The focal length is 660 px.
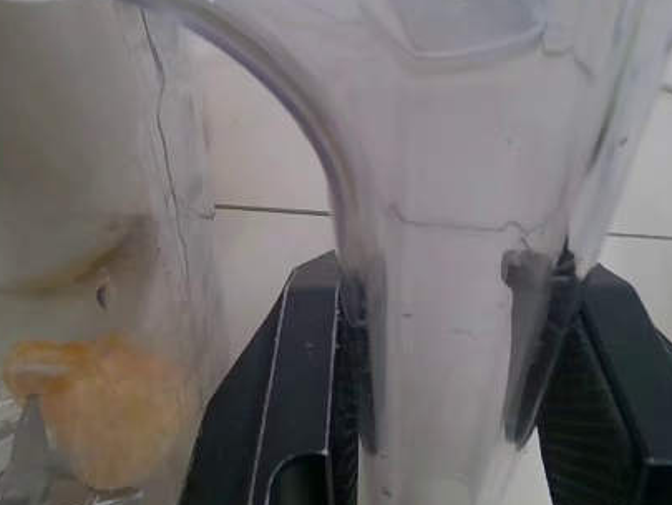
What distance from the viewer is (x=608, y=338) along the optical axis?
0.068 meters

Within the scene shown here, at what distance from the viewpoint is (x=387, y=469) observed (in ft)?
0.276

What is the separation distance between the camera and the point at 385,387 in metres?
0.075

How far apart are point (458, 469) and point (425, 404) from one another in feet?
0.044

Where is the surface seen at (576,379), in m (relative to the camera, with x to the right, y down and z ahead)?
(0.025, 0.013, 0.068)

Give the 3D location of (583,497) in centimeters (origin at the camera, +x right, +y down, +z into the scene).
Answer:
(2.5, 2.5, 6.8)

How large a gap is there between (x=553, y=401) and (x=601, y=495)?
12 millimetres

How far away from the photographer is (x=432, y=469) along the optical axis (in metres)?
0.083

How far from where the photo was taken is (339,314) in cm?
7.2

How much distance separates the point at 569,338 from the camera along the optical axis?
7.0 cm

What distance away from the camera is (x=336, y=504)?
6.3 centimetres

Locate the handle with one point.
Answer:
(460, 323)

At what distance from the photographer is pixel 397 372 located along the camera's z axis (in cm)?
7.3
